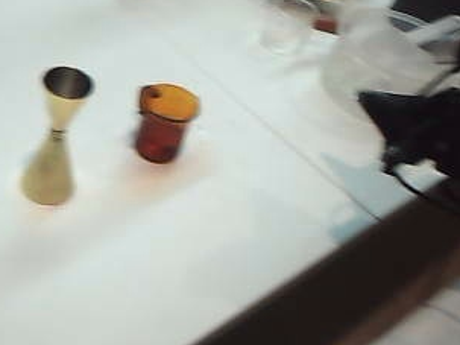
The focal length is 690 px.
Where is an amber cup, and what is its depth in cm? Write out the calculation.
Pixel: (167, 107)
Edge pixels: (163, 162), (170, 85)
Apparent span = sqrt((170 - 163)^2 + (162 - 85)^2) = 77 px
Real span: about 7.8 cm
Depth = focal length * real span / apparent span = 690 * 7.8 / 77 = 69.9 cm
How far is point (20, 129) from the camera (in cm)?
69.8
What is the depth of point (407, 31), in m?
0.908
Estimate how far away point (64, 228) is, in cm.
61.7
